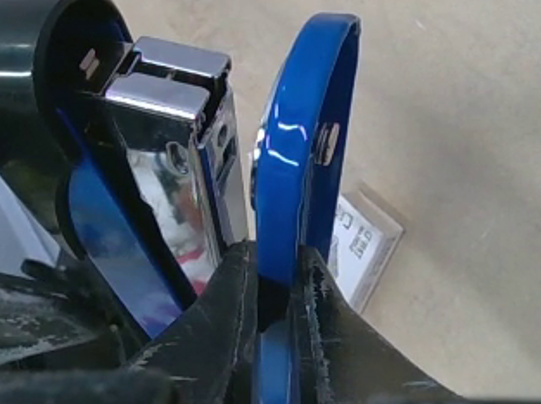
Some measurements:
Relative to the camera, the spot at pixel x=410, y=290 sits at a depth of 29.0 cm.
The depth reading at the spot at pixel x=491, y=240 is 25.9 cm.
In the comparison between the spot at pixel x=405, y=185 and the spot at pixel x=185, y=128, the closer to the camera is the spot at pixel x=185, y=128.
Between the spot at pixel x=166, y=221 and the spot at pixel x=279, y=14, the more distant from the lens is the spot at pixel x=279, y=14.
